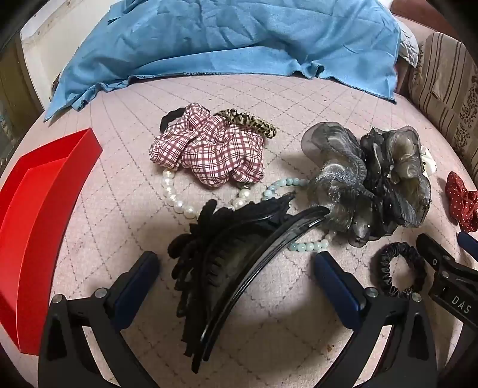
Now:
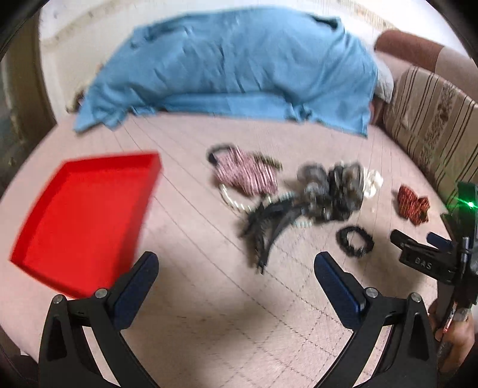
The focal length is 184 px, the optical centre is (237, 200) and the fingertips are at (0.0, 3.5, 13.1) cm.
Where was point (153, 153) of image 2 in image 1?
[83, 130]
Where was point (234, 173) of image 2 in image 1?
[179, 147]
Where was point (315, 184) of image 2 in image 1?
[338, 164]
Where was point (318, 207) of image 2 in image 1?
[344, 211]
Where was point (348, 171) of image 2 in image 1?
[398, 140]
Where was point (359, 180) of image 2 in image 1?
[420, 159]
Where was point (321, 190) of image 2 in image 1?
[351, 176]
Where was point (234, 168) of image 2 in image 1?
[181, 139]
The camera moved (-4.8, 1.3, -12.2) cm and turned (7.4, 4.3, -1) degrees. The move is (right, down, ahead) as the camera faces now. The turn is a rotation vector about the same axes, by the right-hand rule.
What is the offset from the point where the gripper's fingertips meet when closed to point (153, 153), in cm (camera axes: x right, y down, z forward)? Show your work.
Match in image 1: (83, 130)
Lens distortion: too large to triangulate
Depth by eye ≈ 25.9 cm
Right of the camera ≈ -13.0 cm
Down from the camera ≈ -7.3 cm
Offset = (right, down, depth) − fingertips = (-13.0, -7.3, 25.9) − (0.0, 3.5, 13.1) = (-13.0, -10.8, 12.8) cm
Would the fingertips close on that exact spot? no
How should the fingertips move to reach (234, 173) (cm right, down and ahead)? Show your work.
Match in image 1: (179, 147)
Lens distortion: small
Corrected for the turn = (179, 147) rotated by (-7.4, -4.3, 1) degrees = (166, 170)
Parallax in x = 166 − 234 = -68 px
Pixels from centre = 166 − 237 = -71 px
Depth = (focal length × move right − pixels from centre × move ahead) ÷ parallax = (184 × (-4.8) − (-71) × (-12.2)) ÷ (-68) = (-883.2 − 866.2) ÷ (-68) = -1749.4 ÷ (-68) = 25.7 cm
Right of the camera = (x − centre x) × depth ÷ focal length = (234 − 237) × 25.7 ÷ 184 = -0.4 cm
Down from the camera = (y − centre y) × depth ÷ focal length = (173 − 200) × 25.7 ÷ 184 = -3.8 cm
Offset = (right, down, depth) − fingertips = (-0.4, -3.8, 25.7) − (0.0, 3.5, 13.1) = (-0.4, -7.3, 12.6) cm
Would the fingertips close on that exact spot? no
